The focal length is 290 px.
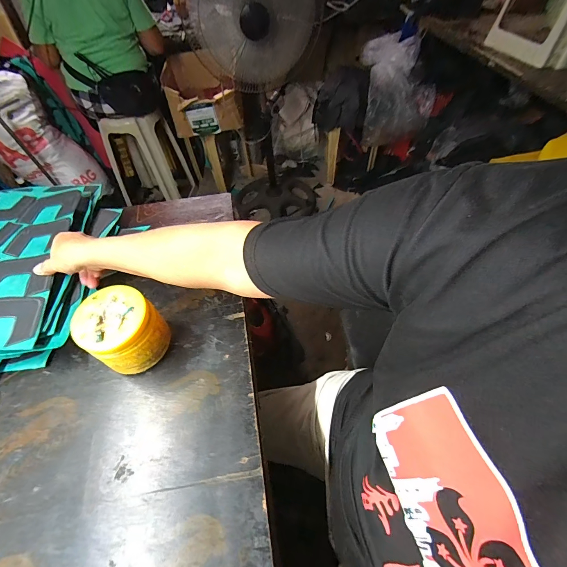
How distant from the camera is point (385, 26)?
1473 millimetres

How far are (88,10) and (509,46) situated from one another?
151.5 cm

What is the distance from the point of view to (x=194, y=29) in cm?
139.4

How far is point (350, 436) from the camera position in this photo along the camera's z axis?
0.409 meters

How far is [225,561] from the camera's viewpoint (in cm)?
30.7

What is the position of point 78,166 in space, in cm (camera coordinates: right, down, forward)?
(-116.4, -66.1, 166.3)

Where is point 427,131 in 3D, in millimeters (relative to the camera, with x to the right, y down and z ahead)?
(748, -794, 1535)

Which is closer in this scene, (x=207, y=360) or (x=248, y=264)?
(x=248, y=264)

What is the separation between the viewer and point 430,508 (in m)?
0.224

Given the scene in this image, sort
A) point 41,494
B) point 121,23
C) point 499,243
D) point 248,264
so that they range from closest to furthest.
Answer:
1. point 499,243
2. point 248,264
3. point 41,494
4. point 121,23

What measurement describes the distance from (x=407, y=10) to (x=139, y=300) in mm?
1739

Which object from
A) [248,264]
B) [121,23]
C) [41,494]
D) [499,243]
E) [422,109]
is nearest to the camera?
[499,243]

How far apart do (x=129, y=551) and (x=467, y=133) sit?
174.5 cm

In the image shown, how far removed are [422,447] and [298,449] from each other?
0.380 m

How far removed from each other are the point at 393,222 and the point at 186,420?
35.7 cm

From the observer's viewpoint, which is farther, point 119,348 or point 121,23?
point 121,23

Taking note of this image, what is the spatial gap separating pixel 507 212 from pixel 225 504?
1.274ft

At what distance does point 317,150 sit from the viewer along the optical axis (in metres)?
1.827

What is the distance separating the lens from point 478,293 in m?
0.170

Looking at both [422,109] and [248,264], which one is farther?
[422,109]

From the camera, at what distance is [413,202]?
0.626 ft

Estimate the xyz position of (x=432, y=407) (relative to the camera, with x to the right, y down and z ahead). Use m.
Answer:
(0.111, 0.092, 0.219)

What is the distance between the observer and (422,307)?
0.632 feet
